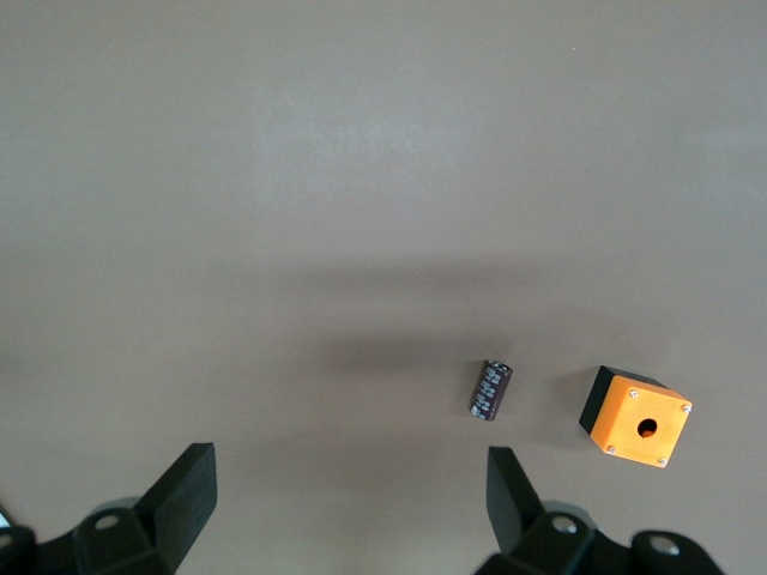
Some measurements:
If the picture were rotated 270 degrees clockwise, would the dark little cylinder at [488, 389] appear below or above the orange cube at [640, 415]?
Below.
Suppose the orange cube at [640, 415] is pushed on its left side, camera view. Does it slide toward the dark little cylinder at [488, 389]?
No.
